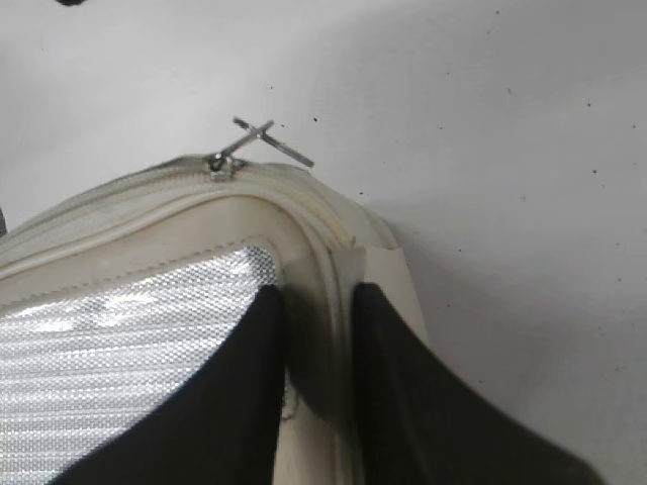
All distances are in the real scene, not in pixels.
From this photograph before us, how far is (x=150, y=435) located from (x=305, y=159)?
20.7 cm

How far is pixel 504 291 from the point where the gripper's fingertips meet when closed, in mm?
135

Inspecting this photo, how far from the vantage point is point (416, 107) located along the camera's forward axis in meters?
0.245

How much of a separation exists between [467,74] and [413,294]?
10.8cm

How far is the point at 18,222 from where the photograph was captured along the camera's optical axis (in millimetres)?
326

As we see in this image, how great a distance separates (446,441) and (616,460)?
0.195 meters

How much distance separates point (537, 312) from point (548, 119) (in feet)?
0.286

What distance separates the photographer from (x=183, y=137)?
288mm

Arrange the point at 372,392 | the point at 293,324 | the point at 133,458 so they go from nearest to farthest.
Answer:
the point at 133,458
the point at 372,392
the point at 293,324

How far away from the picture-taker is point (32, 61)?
329 mm

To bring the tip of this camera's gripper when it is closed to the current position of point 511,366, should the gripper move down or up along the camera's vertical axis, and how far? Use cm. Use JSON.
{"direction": "down", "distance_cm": 3.9}

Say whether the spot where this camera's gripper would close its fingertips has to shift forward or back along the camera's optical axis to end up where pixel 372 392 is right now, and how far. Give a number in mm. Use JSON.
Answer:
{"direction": "back", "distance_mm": 30}

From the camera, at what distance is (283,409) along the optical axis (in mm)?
113

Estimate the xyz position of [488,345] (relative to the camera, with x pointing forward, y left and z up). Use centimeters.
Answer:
(22.8, -7.5, -5.5)

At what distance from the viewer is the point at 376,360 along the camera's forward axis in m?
0.087

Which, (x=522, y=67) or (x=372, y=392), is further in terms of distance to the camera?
(x=522, y=67)

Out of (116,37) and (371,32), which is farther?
(116,37)

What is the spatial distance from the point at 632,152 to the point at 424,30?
0.360 ft

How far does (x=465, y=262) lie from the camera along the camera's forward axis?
23.3 cm

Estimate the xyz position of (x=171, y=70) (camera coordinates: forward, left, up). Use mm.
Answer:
(293, 91, 90)

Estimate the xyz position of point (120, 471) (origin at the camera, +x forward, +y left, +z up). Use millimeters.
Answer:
(56, 23, -28)

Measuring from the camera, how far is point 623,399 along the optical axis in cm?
21.0

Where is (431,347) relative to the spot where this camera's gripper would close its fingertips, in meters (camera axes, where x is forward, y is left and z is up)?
(0.114, -0.051, -0.033)

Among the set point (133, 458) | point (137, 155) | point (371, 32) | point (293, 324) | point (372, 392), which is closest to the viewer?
point (133, 458)

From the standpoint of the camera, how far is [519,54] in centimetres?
23.1

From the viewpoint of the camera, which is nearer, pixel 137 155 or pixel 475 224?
pixel 475 224

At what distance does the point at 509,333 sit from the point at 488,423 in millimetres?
172
